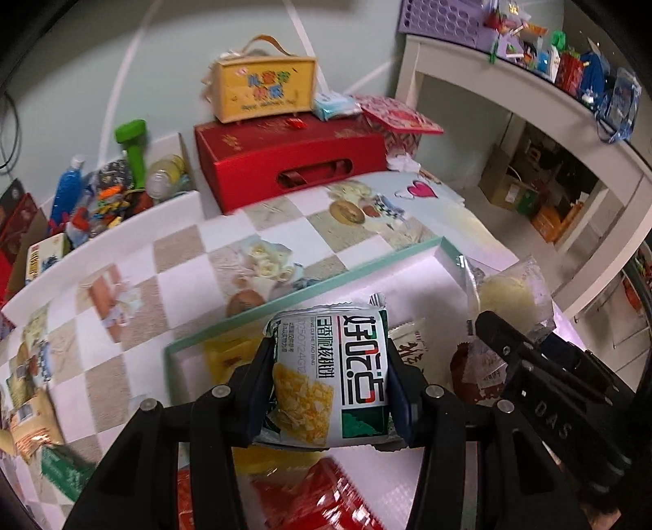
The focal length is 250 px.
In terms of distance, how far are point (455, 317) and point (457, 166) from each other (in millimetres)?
1285

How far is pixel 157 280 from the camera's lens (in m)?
0.219

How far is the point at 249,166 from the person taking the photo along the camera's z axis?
0.332m

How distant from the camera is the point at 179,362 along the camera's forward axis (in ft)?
0.563

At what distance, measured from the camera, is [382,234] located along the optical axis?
0.941 feet

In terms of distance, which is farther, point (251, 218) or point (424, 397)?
point (251, 218)

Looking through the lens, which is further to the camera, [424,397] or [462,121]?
[462,121]

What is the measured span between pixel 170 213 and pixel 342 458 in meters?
0.313

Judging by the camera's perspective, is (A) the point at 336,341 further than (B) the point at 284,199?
No

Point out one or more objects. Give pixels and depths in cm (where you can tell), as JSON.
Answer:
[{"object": "long red box", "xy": [291, 163], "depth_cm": 36.7}, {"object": "red packet", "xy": [310, 497]}, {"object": "green dumbbell", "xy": [133, 143], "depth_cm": 33.0}, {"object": "snack pack", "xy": [507, 290], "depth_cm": 14.1}, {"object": "yellow handled gift box", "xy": [265, 90], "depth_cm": 37.2}, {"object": "yellow packet", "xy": [228, 355], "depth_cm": 17.7}]

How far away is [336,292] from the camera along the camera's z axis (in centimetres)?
21.9

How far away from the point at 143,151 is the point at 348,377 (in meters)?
0.579

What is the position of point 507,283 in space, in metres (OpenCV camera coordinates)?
(0.131, 0.002, 0.144)

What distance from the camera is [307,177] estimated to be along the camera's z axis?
15.63 inches

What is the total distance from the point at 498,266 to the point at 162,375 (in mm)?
400

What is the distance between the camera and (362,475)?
0.456ft

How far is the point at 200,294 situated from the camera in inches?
8.69

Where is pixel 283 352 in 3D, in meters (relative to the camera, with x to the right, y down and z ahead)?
(-0.017, 0.029, 0.098)
